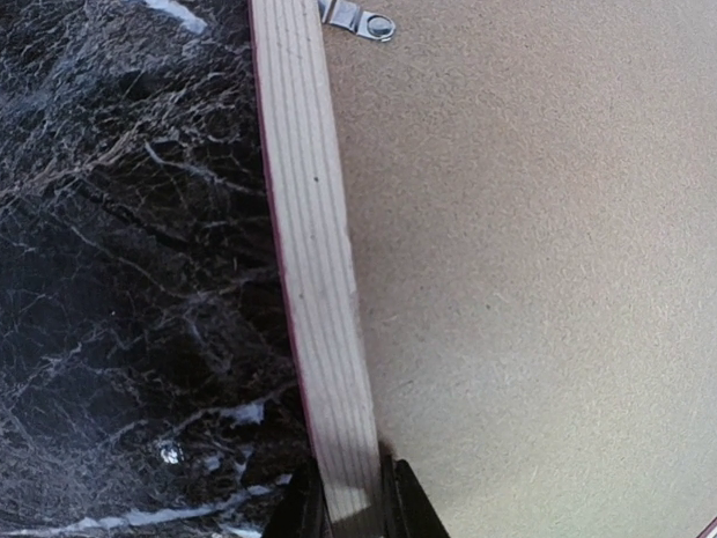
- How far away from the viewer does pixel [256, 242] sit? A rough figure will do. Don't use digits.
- Nine centimetres
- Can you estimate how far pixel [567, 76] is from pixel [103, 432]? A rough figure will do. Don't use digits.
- Eighteen centimetres
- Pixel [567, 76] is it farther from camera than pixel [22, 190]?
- Yes
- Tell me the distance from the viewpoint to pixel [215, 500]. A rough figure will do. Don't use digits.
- Ten centimetres
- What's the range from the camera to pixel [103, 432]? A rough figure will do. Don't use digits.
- Nine centimetres
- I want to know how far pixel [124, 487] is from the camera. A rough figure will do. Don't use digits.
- Nine centimetres
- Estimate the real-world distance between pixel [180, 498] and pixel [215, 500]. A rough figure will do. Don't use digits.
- One centimetre
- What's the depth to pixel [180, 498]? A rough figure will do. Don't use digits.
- Nine centimetres
